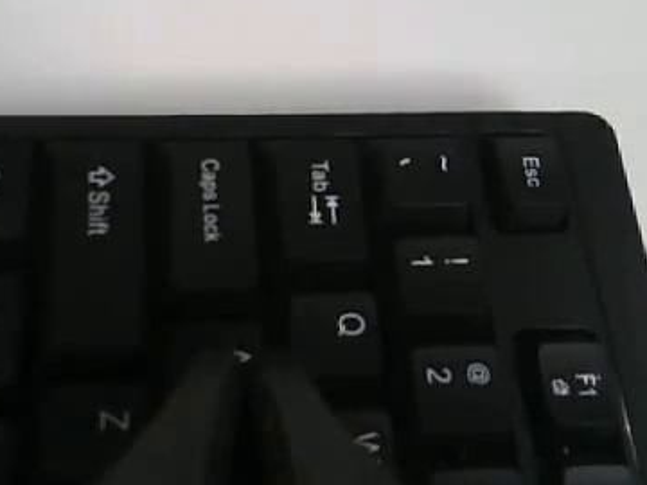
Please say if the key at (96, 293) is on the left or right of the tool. Easy: left.
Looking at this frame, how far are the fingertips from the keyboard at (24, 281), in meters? About 0.046 meters from the keyboard at (24, 281).
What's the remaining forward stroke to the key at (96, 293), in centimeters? Around 2.6 centimeters forward.
